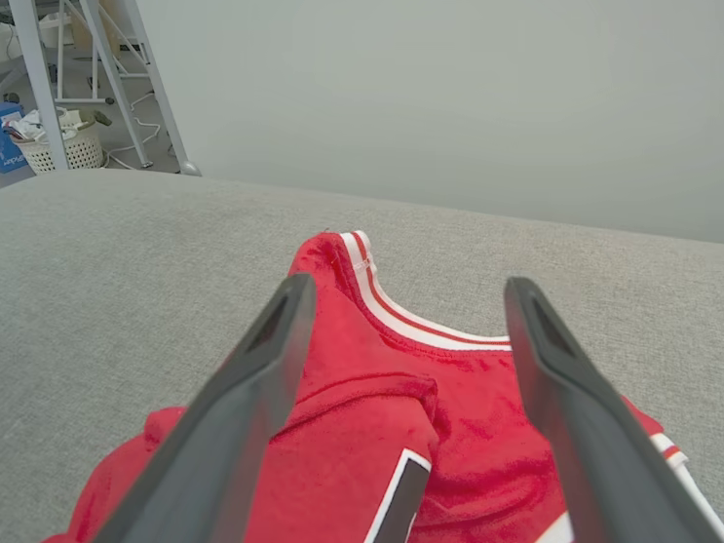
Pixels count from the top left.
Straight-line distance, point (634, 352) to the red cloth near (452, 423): 129 mm.
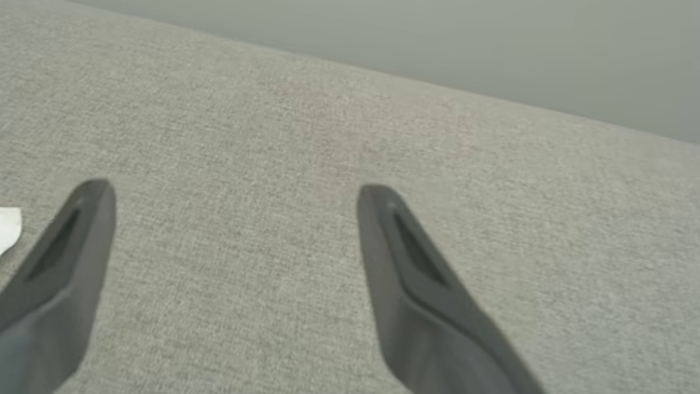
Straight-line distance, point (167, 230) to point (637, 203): 232 mm.
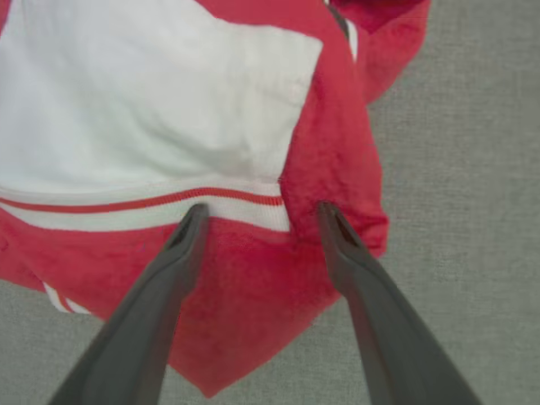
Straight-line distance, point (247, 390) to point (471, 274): 117 mm.
